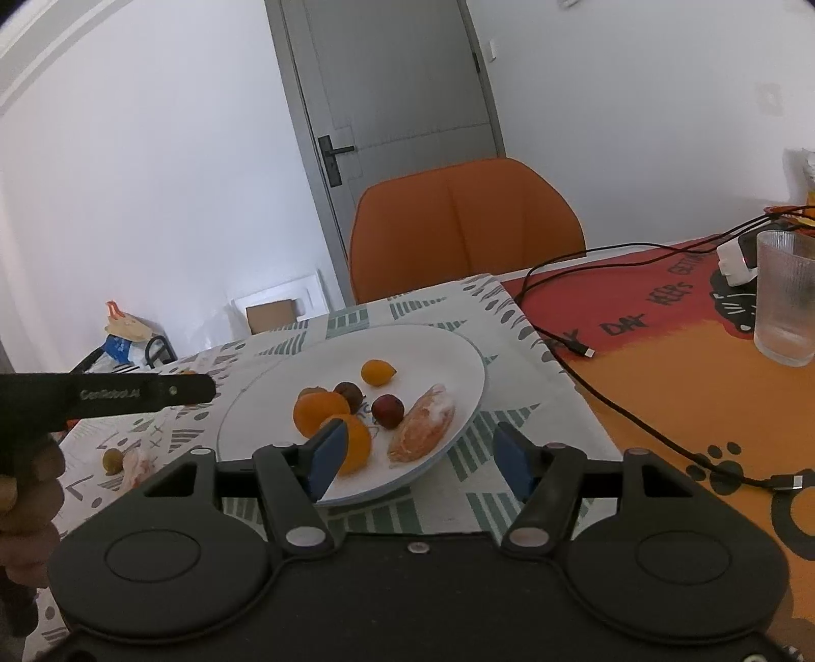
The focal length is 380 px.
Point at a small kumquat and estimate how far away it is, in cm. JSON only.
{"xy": [378, 372], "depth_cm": 31.8}
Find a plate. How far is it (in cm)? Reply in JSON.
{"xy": [449, 357], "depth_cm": 29.6}
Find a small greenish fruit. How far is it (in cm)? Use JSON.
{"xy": [112, 460], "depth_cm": 28.4}
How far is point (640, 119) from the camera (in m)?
0.661
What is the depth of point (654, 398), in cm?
23.8
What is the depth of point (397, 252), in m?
0.725
